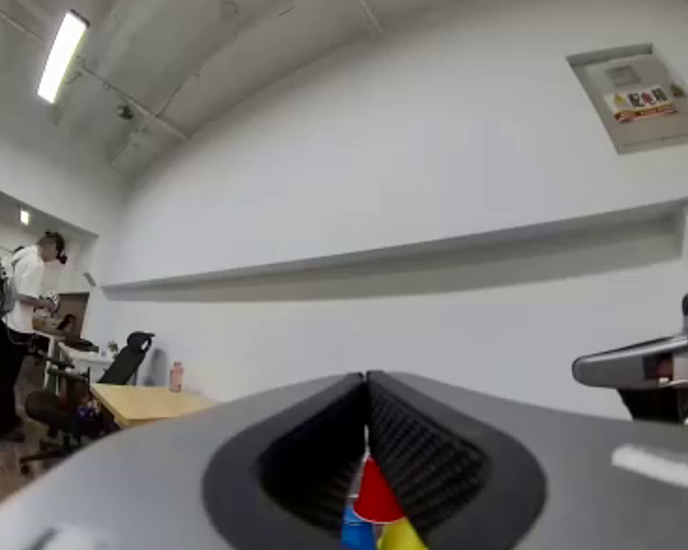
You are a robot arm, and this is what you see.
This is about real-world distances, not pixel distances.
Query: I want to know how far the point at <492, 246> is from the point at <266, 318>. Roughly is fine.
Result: 115 centimetres
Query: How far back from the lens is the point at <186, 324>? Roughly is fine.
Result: 190 centimetres
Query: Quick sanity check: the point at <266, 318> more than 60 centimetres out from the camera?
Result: yes
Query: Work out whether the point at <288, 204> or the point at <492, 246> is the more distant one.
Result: the point at <288, 204>
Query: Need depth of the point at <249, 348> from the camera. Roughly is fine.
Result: 151 centimetres
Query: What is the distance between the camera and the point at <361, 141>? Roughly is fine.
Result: 126 centimetres
